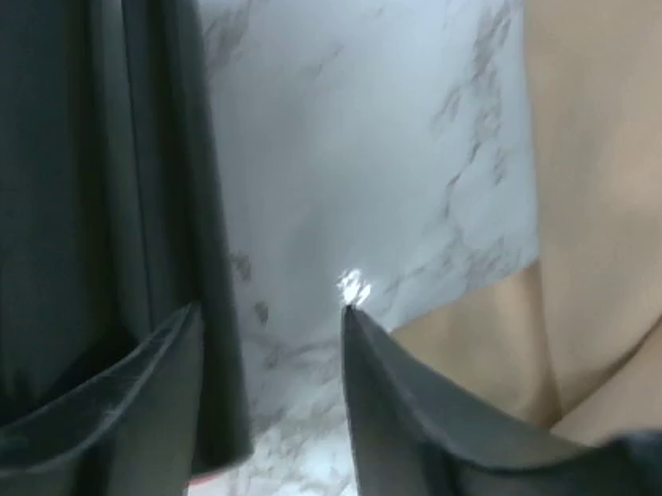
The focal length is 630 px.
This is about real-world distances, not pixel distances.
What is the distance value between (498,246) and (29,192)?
0.499 feet

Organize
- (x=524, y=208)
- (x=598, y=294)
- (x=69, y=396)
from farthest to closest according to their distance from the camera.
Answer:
(x=524, y=208)
(x=598, y=294)
(x=69, y=396)

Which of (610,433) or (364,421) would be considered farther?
(610,433)

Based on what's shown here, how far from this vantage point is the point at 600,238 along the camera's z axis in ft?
0.465

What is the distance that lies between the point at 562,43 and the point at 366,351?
7.8cm

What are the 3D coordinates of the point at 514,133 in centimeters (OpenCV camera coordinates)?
(6.3, -4.0, 22.2)

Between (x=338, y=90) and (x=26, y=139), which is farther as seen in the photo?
(x=338, y=90)

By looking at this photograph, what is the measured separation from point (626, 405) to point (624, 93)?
69 mm

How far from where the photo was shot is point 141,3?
18.5 centimetres

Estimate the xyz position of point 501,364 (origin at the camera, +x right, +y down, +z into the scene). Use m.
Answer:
(0.045, 0.031, 0.171)

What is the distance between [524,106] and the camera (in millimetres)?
223

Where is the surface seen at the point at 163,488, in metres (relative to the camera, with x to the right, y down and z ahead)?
(-0.027, 0.039, 0.101)

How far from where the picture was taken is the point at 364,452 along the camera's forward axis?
0.392 ft

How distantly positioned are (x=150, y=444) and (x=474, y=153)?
16.6 centimetres

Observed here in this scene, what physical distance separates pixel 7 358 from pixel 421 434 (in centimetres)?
7.7

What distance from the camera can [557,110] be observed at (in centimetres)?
14.2

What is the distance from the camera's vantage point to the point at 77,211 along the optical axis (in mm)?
127

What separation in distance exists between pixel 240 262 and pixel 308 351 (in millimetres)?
43

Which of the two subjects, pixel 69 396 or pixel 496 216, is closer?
pixel 69 396

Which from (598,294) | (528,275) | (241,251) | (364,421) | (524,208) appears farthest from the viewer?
(241,251)

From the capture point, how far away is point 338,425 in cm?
22.0

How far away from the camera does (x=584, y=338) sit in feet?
0.502

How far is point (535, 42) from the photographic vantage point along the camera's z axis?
0.469 ft
